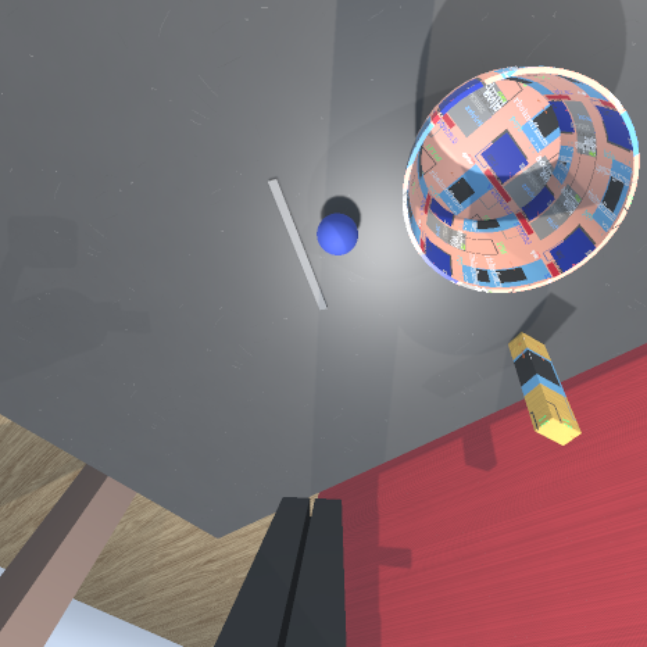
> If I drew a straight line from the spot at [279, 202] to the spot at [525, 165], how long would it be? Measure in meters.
0.23
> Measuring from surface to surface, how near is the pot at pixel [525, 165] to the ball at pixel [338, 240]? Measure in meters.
0.07
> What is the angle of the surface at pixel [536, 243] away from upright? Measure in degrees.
6
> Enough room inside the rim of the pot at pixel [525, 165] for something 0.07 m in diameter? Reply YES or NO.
YES
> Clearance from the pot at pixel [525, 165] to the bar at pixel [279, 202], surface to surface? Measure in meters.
0.13
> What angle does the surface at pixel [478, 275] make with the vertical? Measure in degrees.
2
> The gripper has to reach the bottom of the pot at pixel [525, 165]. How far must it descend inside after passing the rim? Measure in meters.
0.11
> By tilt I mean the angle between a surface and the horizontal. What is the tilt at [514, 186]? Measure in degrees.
0
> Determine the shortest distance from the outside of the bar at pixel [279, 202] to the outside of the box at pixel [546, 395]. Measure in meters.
0.21
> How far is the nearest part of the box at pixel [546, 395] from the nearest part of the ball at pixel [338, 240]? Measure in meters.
0.21
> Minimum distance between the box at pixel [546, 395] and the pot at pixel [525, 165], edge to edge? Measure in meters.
0.13
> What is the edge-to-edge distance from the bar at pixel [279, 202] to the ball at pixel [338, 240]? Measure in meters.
0.03
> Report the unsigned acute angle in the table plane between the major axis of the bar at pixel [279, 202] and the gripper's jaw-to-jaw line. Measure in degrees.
72
